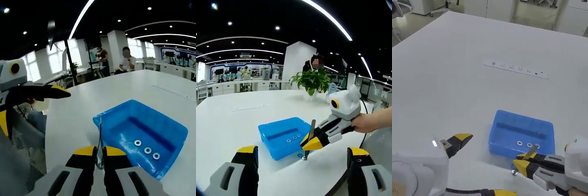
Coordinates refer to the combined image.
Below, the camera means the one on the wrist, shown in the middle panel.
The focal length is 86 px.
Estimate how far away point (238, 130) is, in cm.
26.5
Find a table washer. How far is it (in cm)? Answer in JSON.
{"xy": [304, 156], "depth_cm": 21.3}
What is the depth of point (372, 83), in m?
4.037
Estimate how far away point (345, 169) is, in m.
0.177
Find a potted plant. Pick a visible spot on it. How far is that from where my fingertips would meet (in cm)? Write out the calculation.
Where the fingertips would meet: pixel (306, 146), depth ≈ 11.6 cm
Potted plant: pixel (312, 81), depth ≈ 68.7 cm
Ahead = object depth - fingertip depth = 68.7 - 11.6 = 57.1 cm
Right of the fingertips ≈ 6.5 cm
Down from the fingertips ≈ -26.3 cm
Distance = √(ahead² + right² + down²) = √(57.1² + 6.5² + (-26.3)²) = 63.2 cm
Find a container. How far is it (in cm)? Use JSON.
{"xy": [275, 133], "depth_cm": 29.6}
